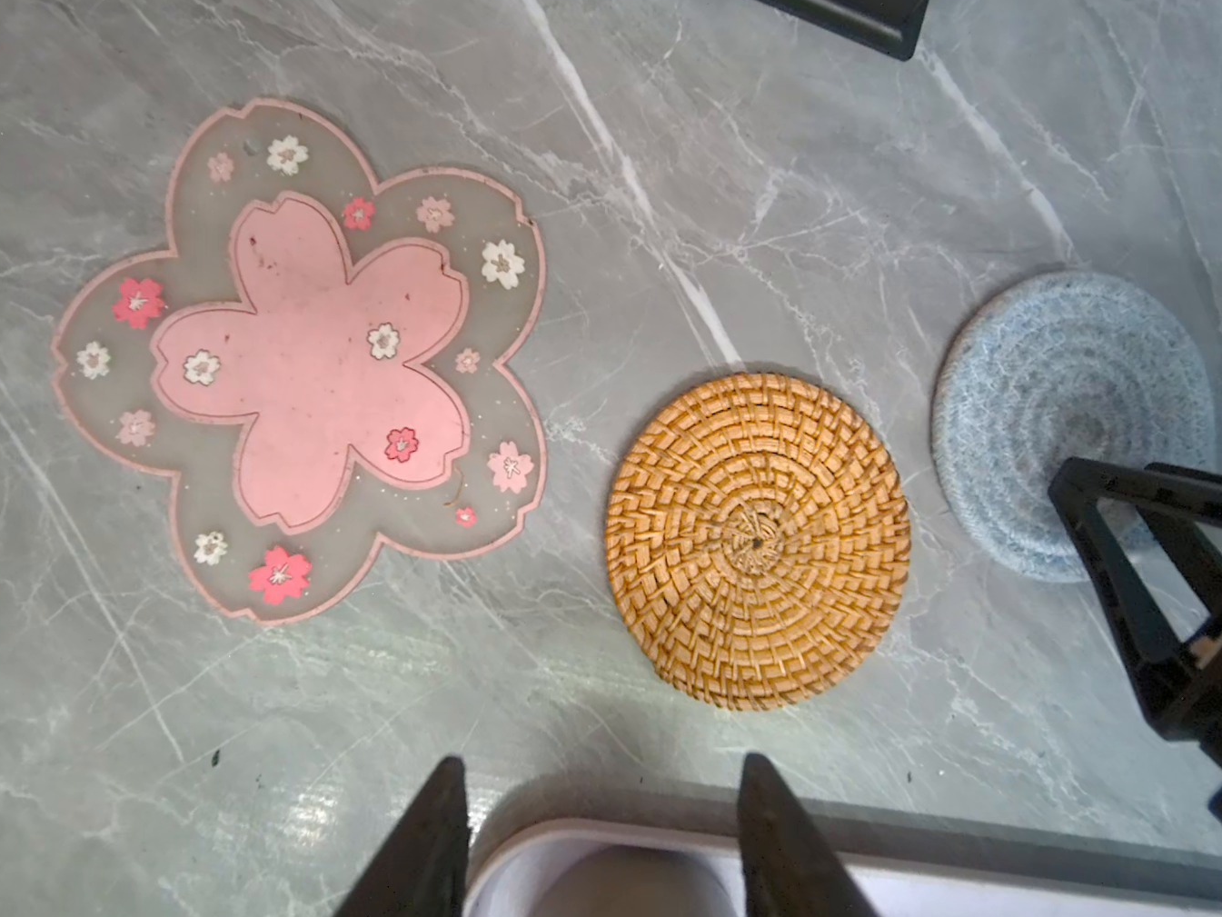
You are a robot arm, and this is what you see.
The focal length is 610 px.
Input: Report the vector from the camera to the pink flower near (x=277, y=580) as three numbers in centimeters, with axes x right, y down, z forward.
Output: -10.6, 4.1, 19.7
